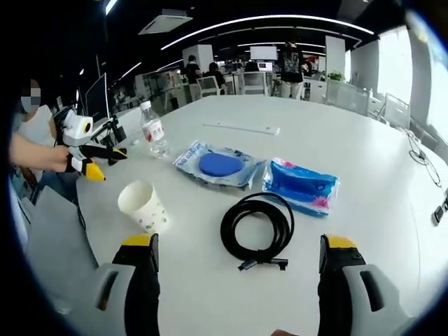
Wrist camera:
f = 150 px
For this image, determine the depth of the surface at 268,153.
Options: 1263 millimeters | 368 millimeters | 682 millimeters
368 millimeters

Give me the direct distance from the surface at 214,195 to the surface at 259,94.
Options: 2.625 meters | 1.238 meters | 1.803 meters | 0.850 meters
2.625 meters

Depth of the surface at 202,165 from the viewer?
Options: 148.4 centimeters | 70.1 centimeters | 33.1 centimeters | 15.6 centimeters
33.1 centimeters

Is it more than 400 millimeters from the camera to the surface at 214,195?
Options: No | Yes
No

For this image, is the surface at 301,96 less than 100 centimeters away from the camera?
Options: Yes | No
No

